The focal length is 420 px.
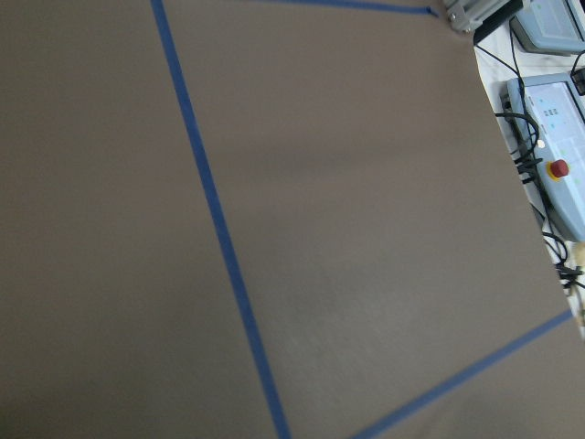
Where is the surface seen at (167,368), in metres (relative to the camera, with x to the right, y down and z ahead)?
(-0.084, 0.101, 0.284)

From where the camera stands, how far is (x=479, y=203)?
480 millimetres

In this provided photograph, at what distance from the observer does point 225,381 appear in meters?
0.299

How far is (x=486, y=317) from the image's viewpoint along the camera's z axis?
0.438 metres

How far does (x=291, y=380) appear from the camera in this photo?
32.1 cm

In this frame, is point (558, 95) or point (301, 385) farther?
point (558, 95)

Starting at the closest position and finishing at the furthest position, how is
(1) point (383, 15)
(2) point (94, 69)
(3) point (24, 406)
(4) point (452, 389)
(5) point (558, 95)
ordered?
1. (3) point (24, 406)
2. (2) point (94, 69)
3. (4) point (452, 389)
4. (1) point (383, 15)
5. (5) point (558, 95)

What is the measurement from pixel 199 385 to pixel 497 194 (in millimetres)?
399

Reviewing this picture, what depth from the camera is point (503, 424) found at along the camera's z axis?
40.9 centimetres

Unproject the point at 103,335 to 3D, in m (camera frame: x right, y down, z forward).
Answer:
(-0.122, 0.075, 0.271)

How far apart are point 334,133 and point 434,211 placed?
13.8 centimetres

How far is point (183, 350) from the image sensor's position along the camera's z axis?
0.291m

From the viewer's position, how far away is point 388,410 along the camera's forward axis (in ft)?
1.162

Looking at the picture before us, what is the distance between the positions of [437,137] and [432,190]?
0.222 feet

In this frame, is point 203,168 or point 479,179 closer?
point 203,168

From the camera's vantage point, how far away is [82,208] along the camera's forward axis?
285 mm

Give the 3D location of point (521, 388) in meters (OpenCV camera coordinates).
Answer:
(0.235, 0.175, 0.434)

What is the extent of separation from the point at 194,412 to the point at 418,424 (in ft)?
0.647

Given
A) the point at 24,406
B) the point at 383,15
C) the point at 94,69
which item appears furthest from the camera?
the point at 383,15

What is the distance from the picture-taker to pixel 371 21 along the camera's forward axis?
0.475 m

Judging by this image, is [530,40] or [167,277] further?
[530,40]

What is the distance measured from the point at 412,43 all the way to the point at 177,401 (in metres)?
0.450

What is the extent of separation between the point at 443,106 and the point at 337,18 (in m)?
0.159
